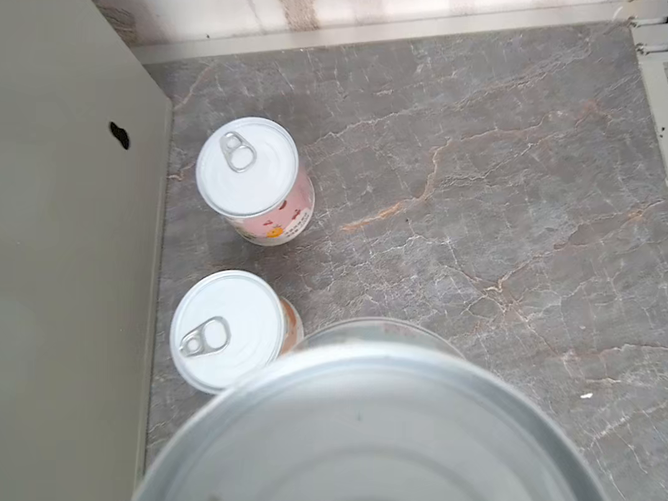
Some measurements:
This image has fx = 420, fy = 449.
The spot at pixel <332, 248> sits 13.8 inches from the camera.
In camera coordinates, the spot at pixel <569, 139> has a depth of 13.6 inches.
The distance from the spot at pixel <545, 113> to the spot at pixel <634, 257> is 5.3 inches.
